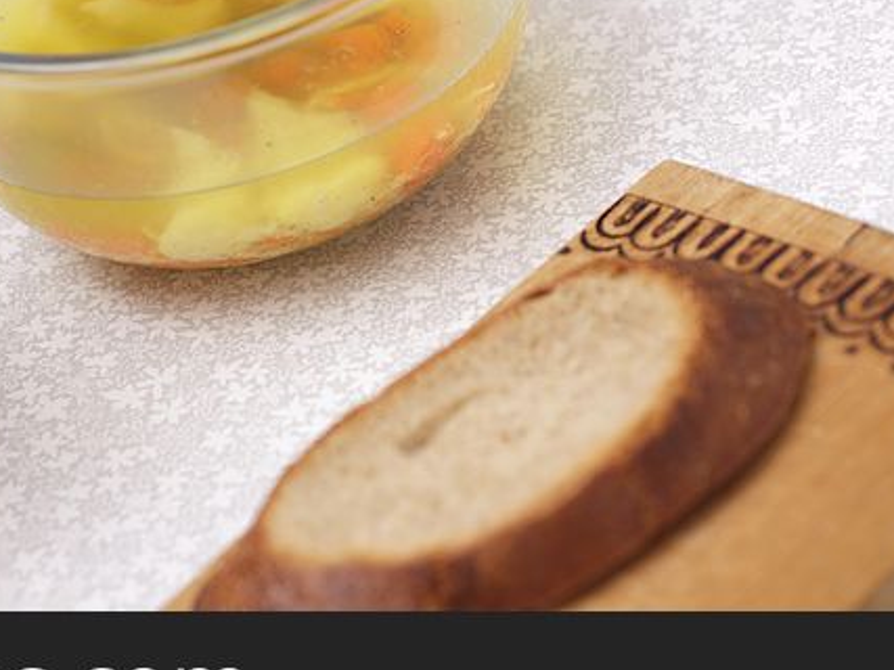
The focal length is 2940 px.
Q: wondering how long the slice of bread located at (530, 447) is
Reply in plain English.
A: The true length of the slice of bread located at (530, 447), not its pixel size, is 13.9cm.
